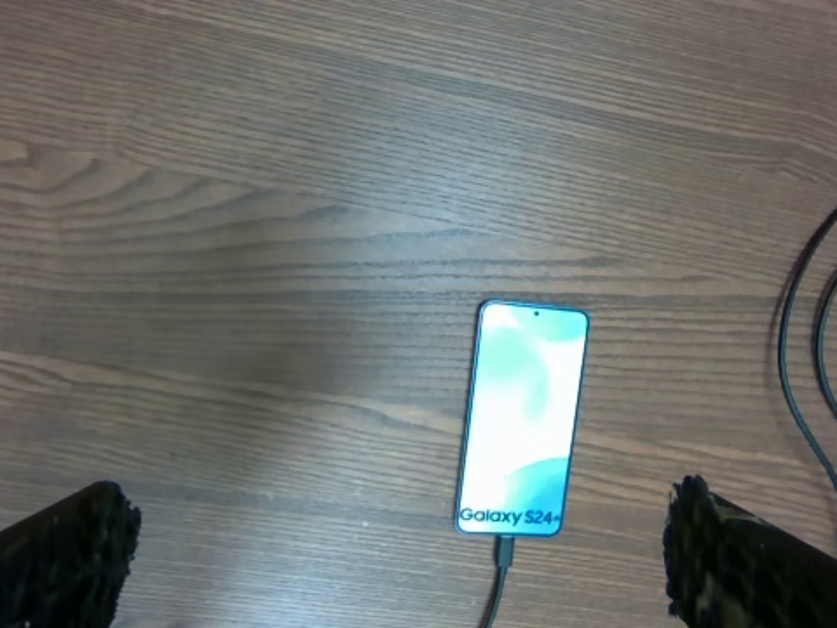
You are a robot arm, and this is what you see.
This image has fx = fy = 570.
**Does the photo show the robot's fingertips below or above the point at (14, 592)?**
above

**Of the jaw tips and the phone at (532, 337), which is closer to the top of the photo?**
the phone at (532, 337)

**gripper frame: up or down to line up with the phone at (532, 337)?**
down

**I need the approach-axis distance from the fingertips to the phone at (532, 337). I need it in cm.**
25.8 centimeters

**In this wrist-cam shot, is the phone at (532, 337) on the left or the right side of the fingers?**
right

